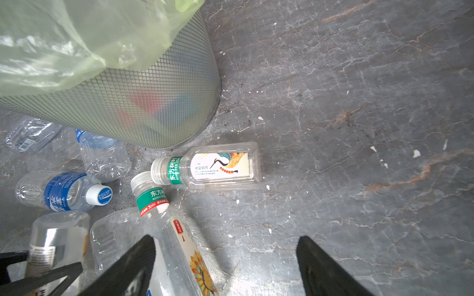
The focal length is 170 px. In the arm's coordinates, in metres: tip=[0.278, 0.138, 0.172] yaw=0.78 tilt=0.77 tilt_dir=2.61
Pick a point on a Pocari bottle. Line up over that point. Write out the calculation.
Pocari bottle: pixel (58, 191)
Where the gripper would land: (250, 214)
Offset right in the picture ≈ -0.295 m
Offset up in the picture ≈ 0.033 m
Picture right, in the arm's axes = (cos(yaw), sin(yaw)) = (cos(0.78), sin(0.78)) = (0.711, 0.703)
Picture up, in the arm's axes = (-sin(yaw), cos(yaw)) = (-0.703, 0.711)
Move = offset right × picture right + offset up × picture up = -0.295 × (0.711, 0.703) + 0.033 × (-0.703, 0.711) = (-0.233, -0.184) m
Target = tip + move = (0.278, 0.138) + (-0.233, -0.184) = (0.045, -0.046) m
Length of the move = √((-0.233)² + (-0.184)²) = 0.297 m
Lined up before the move (within 0.02 m)? 0.297 ≥ 0.02, so no
